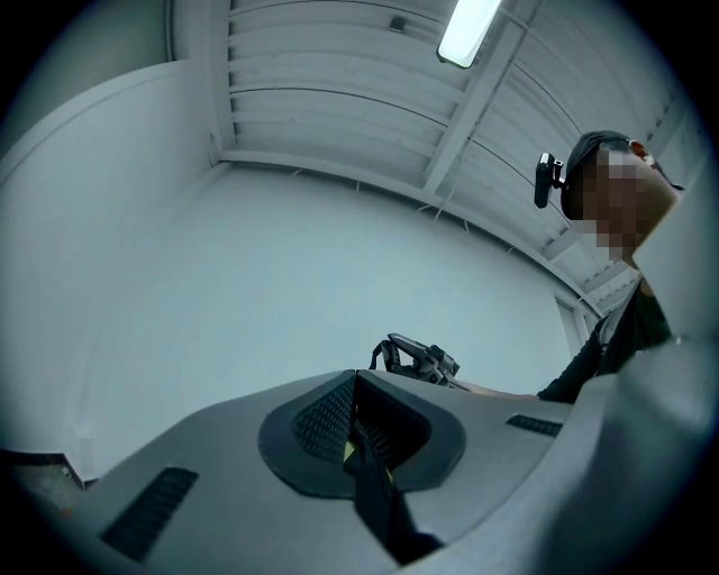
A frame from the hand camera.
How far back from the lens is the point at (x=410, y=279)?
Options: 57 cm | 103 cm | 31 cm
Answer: 103 cm
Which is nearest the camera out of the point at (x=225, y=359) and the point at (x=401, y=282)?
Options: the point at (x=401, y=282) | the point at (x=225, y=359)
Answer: the point at (x=225, y=359)
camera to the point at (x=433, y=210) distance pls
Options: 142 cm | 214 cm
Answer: 142 cm
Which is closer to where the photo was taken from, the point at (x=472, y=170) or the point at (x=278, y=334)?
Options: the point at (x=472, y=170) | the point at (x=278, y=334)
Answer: the point at (x=278, y=334)
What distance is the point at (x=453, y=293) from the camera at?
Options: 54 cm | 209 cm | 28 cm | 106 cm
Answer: 106 cm
